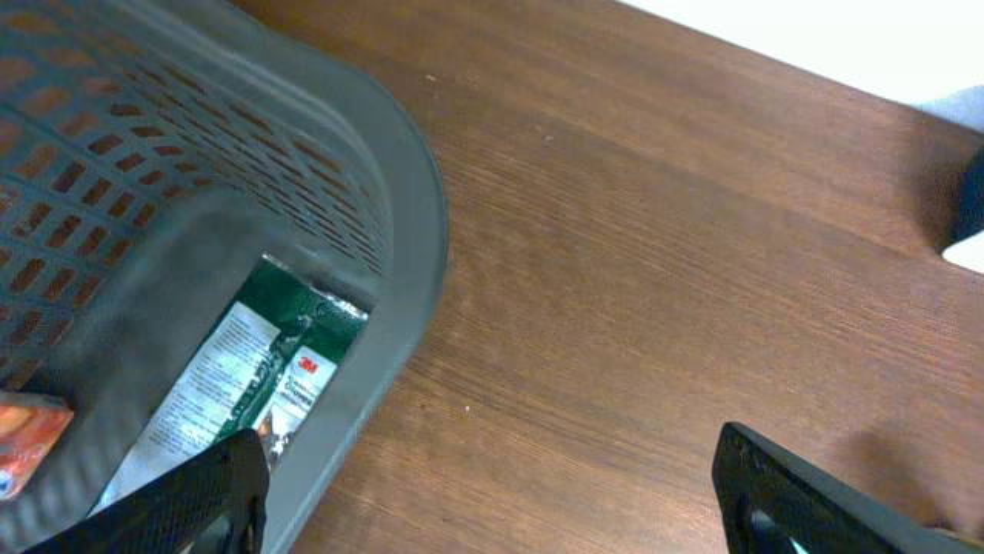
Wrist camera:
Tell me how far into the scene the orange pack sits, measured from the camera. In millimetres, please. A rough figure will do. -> Roughly 351 millimetres.
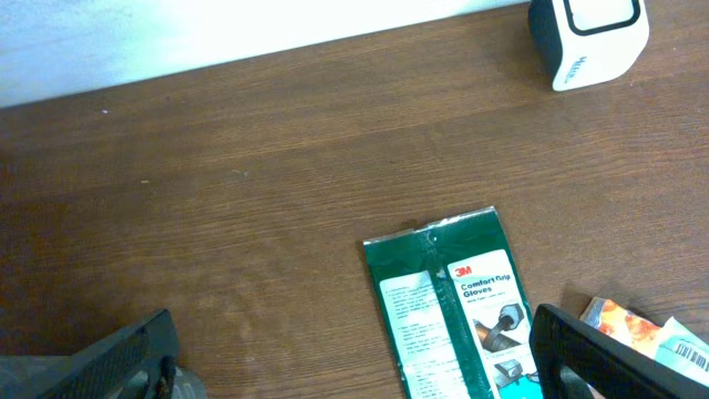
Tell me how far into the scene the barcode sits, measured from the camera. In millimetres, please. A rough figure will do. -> Roughly 303 millimetres.
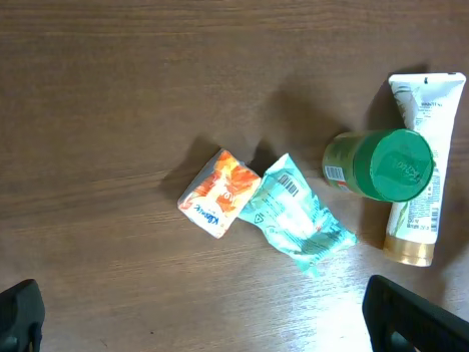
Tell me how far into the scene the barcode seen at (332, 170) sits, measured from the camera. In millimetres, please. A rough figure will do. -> Roughly 342 millimetres.
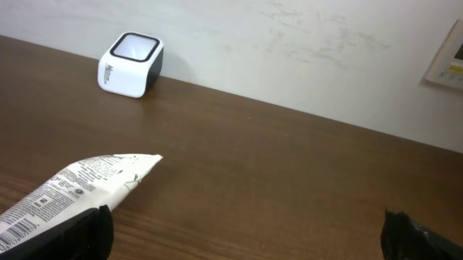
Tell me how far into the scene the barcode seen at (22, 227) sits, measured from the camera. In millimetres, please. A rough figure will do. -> Roughly 203 millimetres.
